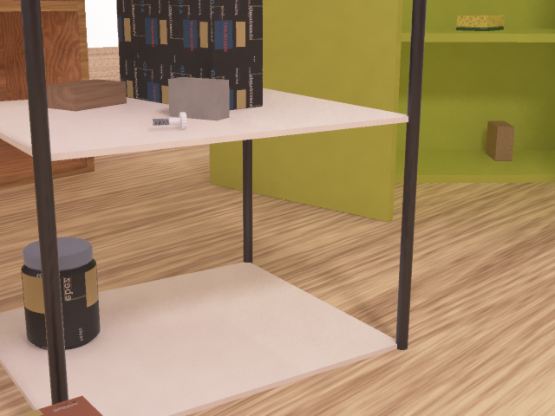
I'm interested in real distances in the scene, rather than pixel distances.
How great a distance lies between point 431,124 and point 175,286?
94.7 centimetres

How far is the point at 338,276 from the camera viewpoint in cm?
99.4

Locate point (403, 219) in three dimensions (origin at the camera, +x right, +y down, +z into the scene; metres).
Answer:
(0.122, 0.011, 0.756)

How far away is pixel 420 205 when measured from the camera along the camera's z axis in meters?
1.334

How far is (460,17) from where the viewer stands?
153.8 centimetres

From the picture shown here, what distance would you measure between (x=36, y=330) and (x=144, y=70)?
286mm

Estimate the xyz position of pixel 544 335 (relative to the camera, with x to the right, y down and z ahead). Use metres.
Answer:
(0.282, 0.135, 0.825)

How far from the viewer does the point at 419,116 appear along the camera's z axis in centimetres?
72.9

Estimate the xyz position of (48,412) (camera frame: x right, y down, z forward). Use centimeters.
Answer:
(-15.1, 13.4, 51.4)

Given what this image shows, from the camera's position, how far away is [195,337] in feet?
2.638

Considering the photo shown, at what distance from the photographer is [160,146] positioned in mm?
595

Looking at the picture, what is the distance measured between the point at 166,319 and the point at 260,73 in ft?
0.933

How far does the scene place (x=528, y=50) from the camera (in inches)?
66.45

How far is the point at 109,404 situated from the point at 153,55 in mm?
350

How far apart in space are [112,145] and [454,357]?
40.6 centimetres

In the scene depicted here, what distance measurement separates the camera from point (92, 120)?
698mm

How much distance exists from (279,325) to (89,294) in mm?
202

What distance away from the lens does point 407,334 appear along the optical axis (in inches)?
30.99
